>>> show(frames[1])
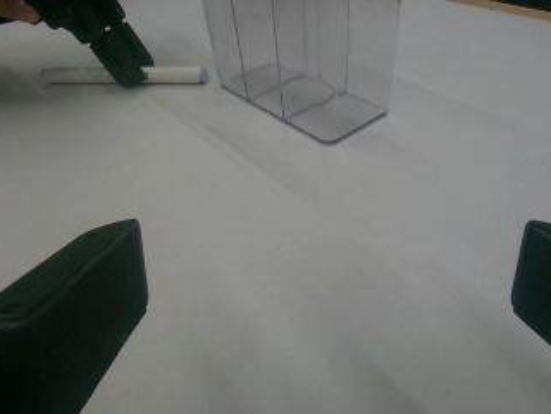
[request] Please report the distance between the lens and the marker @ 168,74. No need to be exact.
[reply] 12 in
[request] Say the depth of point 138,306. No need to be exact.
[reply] 3 in
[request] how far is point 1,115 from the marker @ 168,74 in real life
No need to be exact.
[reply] 5 in
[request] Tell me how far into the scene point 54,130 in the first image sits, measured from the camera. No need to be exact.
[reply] 11 in
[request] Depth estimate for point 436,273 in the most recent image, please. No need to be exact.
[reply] 6 in
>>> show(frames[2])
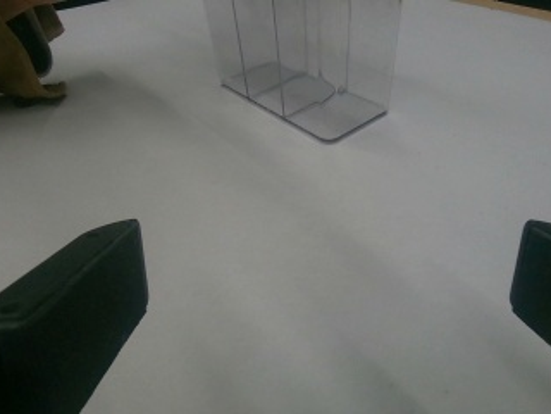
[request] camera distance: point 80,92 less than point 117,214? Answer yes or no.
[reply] No
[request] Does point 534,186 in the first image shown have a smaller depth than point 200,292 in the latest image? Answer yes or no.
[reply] No
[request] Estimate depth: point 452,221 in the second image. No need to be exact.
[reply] 7 in
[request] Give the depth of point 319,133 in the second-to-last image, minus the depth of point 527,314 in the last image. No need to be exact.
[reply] 6 in
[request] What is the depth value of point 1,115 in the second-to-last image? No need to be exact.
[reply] 11 in
